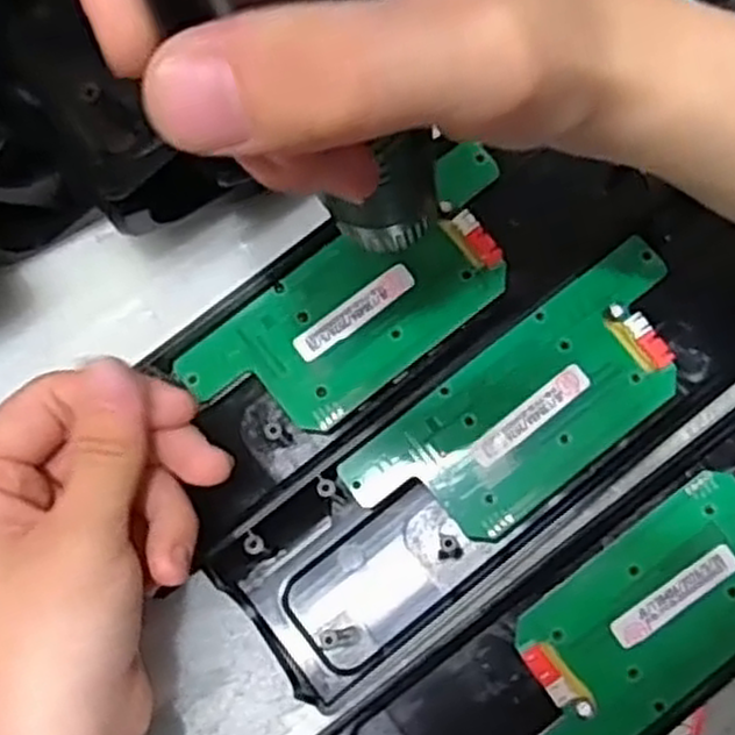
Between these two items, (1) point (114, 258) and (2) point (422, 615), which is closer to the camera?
(2) point (422, 615)

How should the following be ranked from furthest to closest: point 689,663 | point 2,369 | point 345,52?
1. point 2,369
2. point 689,663
3. point 345,52

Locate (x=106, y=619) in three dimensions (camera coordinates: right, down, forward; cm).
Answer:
(-7.0, 6.9, 23.8)

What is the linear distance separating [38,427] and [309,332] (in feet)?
0.32

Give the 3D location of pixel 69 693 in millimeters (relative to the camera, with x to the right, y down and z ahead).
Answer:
(-77, 85, 227)

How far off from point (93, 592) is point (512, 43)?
177 millimetres

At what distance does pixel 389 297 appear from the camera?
317mm

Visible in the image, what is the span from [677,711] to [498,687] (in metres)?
0.06

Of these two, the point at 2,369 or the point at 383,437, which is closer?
the point at 383,437

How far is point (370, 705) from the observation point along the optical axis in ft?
0.94

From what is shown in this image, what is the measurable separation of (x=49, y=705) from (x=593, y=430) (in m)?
0.19

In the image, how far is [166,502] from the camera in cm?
27.1

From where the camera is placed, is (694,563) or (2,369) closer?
(694,563)

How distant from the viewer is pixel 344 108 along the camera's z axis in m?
0.13

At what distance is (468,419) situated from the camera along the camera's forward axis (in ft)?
0.99

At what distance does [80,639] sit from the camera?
23.2cm

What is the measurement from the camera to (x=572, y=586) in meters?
0.28

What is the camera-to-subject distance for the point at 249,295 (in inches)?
12.75

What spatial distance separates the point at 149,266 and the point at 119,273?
0.46 inches

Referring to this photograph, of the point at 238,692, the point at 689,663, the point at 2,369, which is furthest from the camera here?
the point at 2,369

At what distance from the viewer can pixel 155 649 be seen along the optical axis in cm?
30.3

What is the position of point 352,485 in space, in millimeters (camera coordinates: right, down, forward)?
(-5, 41, 299)
